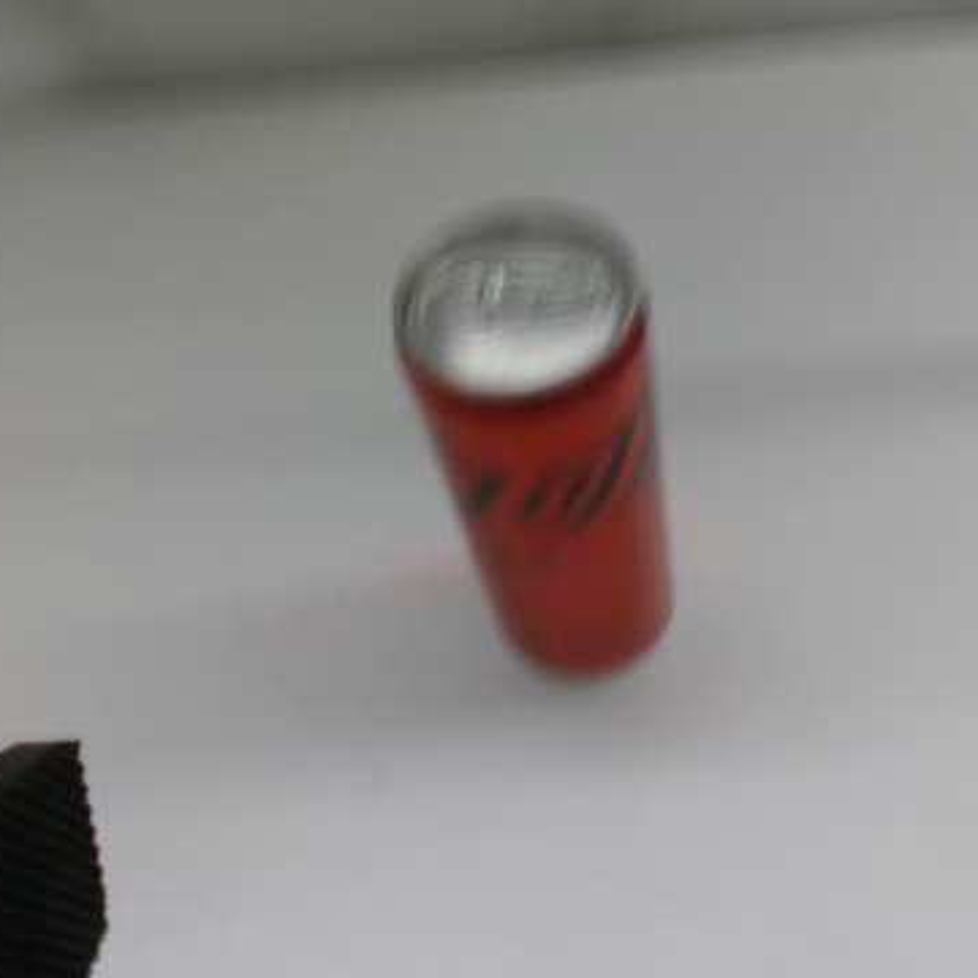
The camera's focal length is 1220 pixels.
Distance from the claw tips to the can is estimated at 13.8 cm.
